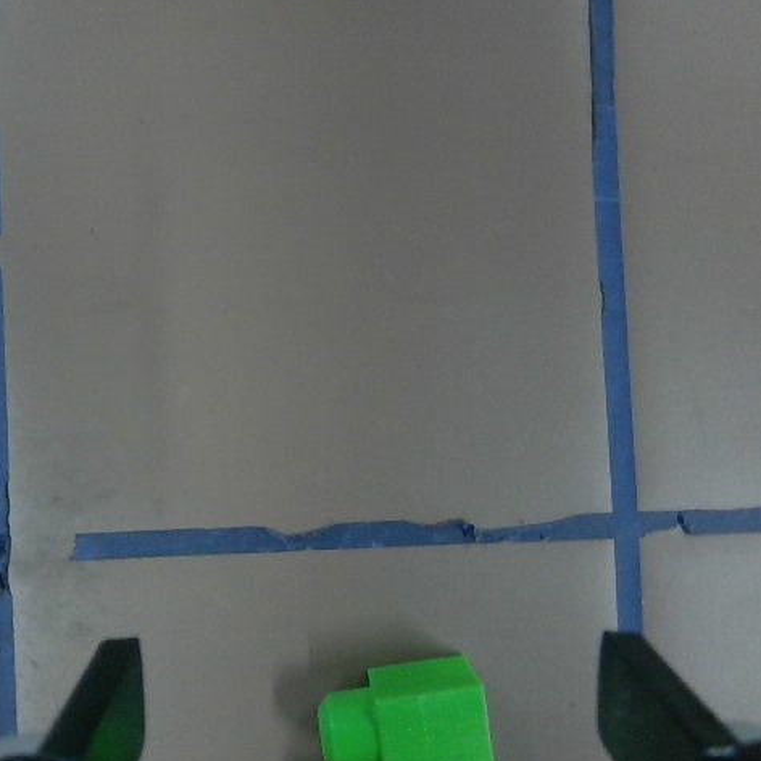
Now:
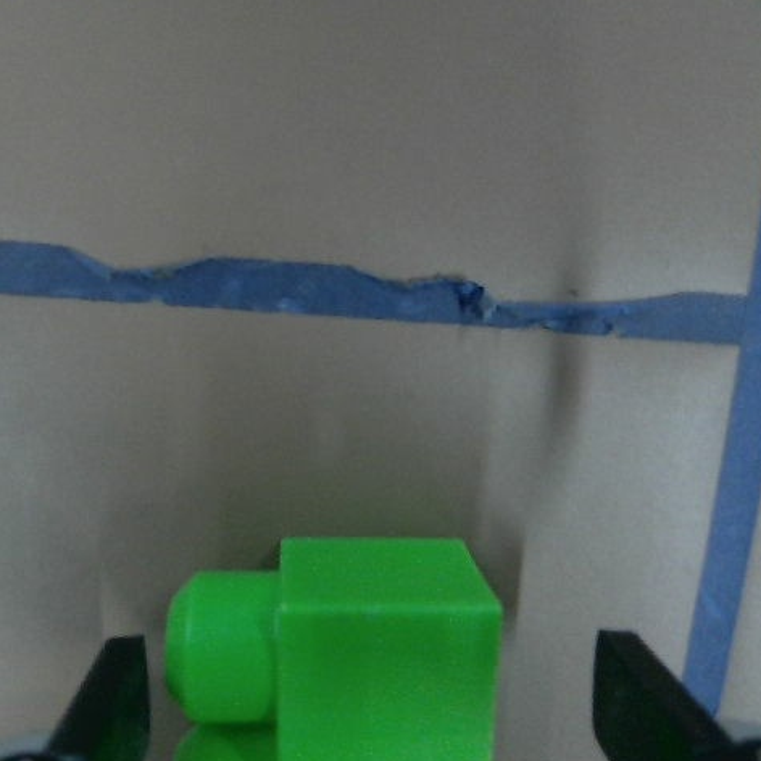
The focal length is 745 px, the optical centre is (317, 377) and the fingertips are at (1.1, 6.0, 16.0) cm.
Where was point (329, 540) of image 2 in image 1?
[399, 666]
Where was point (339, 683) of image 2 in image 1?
[414, 738]
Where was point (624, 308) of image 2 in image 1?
[549, 526]
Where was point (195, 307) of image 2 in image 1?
[328, 549]
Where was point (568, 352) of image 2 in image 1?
[522, 552]
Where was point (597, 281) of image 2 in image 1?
[532, 513]
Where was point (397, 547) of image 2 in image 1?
[436, 664]
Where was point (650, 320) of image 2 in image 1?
[564, 530]
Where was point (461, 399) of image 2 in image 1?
[468, 582]
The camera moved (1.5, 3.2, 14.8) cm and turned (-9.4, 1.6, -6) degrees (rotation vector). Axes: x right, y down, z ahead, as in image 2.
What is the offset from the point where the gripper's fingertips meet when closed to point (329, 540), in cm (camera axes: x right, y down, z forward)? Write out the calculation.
Same point in image 1: (399, 666)
Lens distortion: small, but the point shifts too little to triangulate reliably
Estimated depth ≈ 14.7 cm
Right of the camera = (x - centre x) * depth / focal length = (329 - 317) * 14.7 / 745 = 0.2 cm
Down from the camera = (y - centre y) * depth / focal length = (540 - 377) * 14.7 / 745 = 3.2 cm
Offset = (right, down, depth) - fingertips = (0.2, 3.2, 14.7) - (1.1, 6.0, 16.0) = (-0.9, -2.8, -1.3) cm
If I closed now, would that point be between the fingertips? no
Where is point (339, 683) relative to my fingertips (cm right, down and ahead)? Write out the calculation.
Same point in image 1: (414, 738)
Lens distortion: small
Without the rotation = (414, 738) rotated by (9.4, -1.6, 6) degrees = (358, 603)
Parallax in y = 603 - 683 = -80 px
Pixels from centre = 603 - 377 = 226 px
Depth = (focal length * move down - pixels from centre * move ahead) / parallax = (745 * 3.2 - 226 * 14.8) / (-80) = (2384 - 3344.8) / (-80) = -960.8 / (-80) = 12.0 cm
Right of the camera = (x - centre x) * depth / focal length = (339 - 317) * 12.0 / 745 = 0.4 cm
Down from the camera = (y - centre y) * depth / focal length = (683 - 377) * 12.0 / 745 = 4.9 cm
Offset = (right, down, depth) - fingertips = (0.4, 4.9, 12.0) - (1.1, 6.0, 16.0) = (-0.7, -1.1, -4.0) cm
If I closed now, would that point be between the fingertips? maybe
